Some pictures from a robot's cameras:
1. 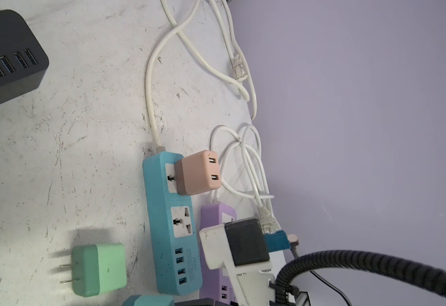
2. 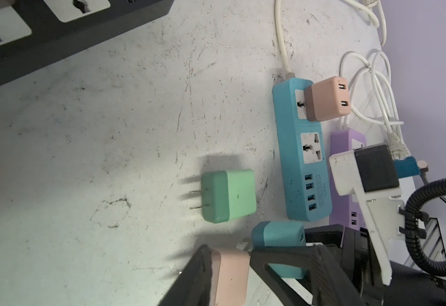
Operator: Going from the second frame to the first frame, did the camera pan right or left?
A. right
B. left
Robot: A
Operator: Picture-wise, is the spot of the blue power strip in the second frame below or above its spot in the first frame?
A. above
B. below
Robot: A
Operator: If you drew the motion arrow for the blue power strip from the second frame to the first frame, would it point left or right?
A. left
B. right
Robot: A
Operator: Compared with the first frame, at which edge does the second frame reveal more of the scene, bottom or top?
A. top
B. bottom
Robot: B
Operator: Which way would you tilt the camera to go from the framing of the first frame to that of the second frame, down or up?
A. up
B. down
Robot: B
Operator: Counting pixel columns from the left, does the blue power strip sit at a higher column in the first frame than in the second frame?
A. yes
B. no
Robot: B
